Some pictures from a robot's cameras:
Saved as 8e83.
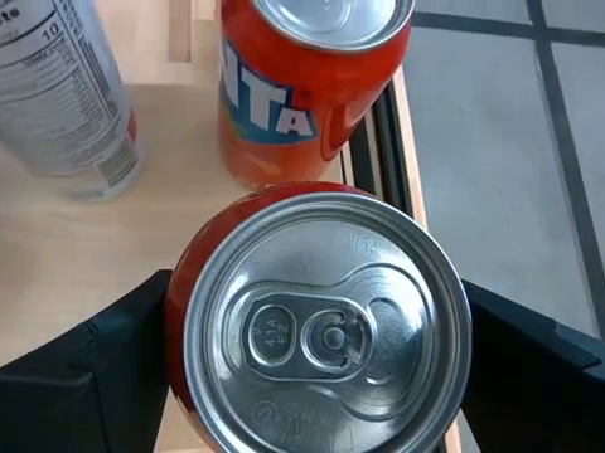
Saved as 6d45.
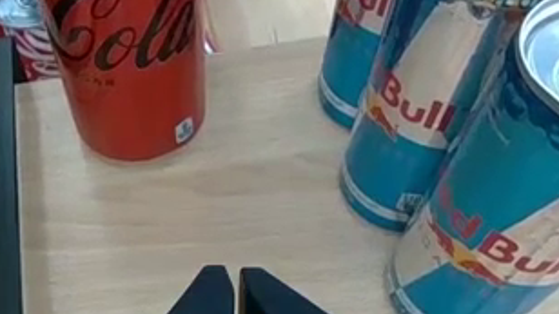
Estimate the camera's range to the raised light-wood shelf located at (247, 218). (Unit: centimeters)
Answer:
It's about 27.2 centimeters away.
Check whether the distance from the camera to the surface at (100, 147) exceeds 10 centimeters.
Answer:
Yep.
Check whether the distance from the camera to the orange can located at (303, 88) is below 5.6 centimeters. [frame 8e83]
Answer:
Nope.
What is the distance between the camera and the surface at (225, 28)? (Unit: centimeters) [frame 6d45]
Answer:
About 55.4 centimeters from the camera.
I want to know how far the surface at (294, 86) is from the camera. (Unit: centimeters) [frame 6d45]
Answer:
32.0 centimeters from the camera.
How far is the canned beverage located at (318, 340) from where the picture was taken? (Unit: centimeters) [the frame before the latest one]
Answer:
Approximately 7.9 centimeters.
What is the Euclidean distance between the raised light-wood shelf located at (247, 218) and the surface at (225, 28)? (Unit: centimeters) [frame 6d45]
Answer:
Roughly 32.0 centimeters in a straight line.
